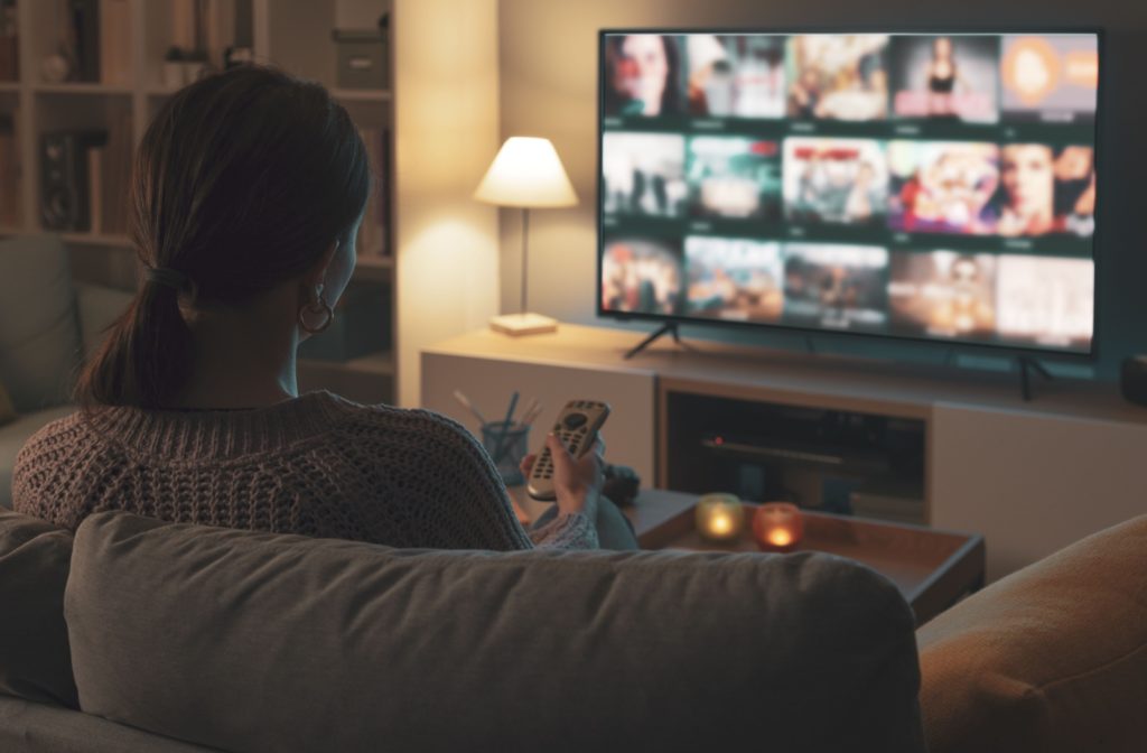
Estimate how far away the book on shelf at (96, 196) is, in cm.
481.2
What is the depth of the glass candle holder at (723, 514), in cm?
290.6
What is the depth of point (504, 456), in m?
3.043
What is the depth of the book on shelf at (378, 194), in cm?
444.9
